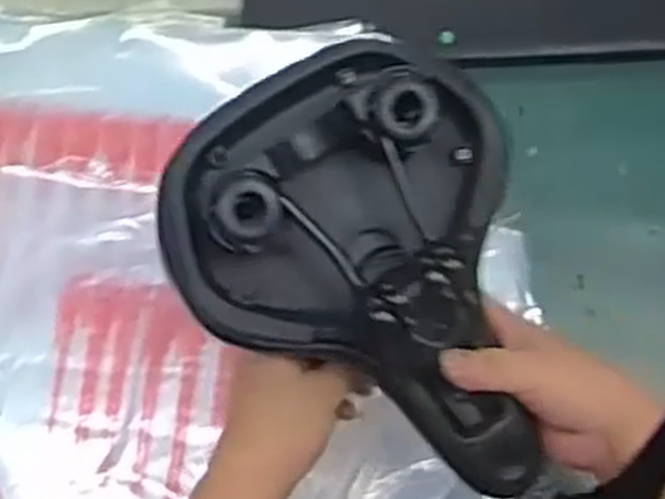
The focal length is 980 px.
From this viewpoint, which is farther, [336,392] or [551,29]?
[551,29]

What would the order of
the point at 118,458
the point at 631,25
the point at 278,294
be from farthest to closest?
the point at 631,25
the point at 118,458
the point at 278,294

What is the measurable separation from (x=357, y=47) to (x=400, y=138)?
70mm

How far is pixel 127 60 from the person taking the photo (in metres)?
0.749

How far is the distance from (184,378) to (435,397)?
0.240 meters

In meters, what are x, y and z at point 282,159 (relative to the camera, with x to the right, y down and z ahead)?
(-0.024, -0.044, 0.480)

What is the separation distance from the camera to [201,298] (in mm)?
499

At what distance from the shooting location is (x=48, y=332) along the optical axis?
71.4 centimetres

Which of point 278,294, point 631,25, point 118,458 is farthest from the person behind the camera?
point 631,25

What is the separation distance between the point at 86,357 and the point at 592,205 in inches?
15.15

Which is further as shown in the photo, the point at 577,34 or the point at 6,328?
the point at 577,34

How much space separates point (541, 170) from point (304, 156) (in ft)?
0.973

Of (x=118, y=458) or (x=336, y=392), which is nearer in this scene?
(x=336, y=392)

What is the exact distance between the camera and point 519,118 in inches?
29.23

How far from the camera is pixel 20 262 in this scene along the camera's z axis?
28.61 inches

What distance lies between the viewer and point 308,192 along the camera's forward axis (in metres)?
0.526

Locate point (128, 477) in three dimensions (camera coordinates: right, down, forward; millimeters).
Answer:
(-141, 158, 682)

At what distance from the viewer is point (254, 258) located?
0.508m

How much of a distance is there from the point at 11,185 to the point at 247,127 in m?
0.291

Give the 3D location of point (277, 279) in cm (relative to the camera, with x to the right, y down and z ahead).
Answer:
(-2.8, 1.6, 50.5)

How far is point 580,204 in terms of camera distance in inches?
28.39

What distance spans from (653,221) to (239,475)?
0.383 meters

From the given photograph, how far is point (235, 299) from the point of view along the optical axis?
1.638ft
